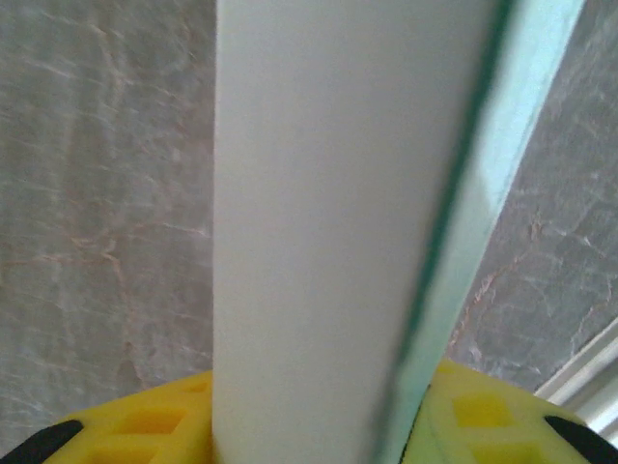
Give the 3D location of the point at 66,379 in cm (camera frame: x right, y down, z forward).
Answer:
(-14.4, 8.9, 22.8)

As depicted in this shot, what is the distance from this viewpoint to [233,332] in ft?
0.212

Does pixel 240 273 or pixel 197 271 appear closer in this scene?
pixel 240 273

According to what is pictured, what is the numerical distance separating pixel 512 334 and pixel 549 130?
0.106m

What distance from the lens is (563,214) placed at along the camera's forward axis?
0.177 metres

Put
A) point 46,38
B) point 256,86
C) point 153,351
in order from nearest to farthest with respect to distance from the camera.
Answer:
point 256,86 < point 46,38 < point 153,351

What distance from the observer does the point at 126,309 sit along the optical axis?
0.208m

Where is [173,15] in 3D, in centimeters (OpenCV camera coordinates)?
(-5.5, -9.0, 15.7)

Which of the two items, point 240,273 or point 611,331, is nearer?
point 240,273

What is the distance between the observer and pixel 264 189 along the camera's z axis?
0.056m

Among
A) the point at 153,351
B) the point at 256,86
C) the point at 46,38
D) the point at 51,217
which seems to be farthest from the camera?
the point at 153,351

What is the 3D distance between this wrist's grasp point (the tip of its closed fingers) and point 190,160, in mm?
121

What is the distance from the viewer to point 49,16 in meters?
0.160

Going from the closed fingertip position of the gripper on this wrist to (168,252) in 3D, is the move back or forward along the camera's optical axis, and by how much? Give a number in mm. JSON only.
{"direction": "forward", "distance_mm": 101}

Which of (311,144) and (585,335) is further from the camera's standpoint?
(585,335)

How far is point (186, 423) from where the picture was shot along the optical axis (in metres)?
0.063

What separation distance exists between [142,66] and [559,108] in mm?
181

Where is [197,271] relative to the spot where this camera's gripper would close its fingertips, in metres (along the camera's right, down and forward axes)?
(-0.057, -0.015, 0.104)

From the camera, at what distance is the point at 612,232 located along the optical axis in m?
0.179

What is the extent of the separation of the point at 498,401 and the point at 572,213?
147 mm

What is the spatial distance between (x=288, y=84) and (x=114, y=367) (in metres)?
0.227

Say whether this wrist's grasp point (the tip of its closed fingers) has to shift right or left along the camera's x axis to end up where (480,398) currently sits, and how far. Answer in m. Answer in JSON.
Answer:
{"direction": "right", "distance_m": 0.031}

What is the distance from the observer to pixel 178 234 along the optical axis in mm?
191

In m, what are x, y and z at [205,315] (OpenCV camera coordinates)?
(-0.054, 0.045, 0.207)

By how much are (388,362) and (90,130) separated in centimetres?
17.4

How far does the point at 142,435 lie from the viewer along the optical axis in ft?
0.198

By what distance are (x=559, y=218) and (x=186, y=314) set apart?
0.636 feet
